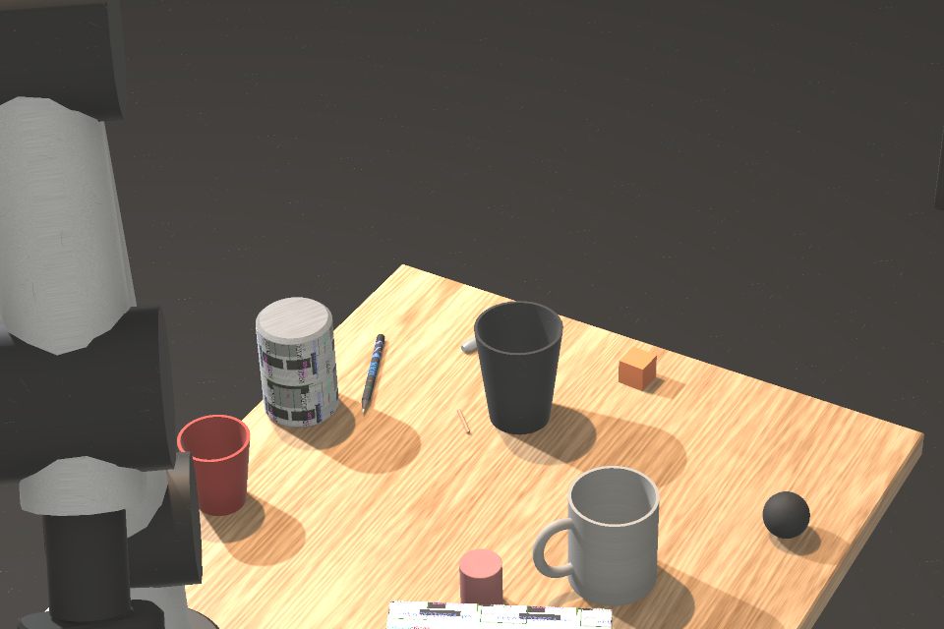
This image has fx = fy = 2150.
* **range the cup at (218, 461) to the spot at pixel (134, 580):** 0.3 m
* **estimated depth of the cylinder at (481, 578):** 1.9 m
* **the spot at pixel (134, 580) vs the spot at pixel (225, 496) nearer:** the spot at pixel (134, 580)
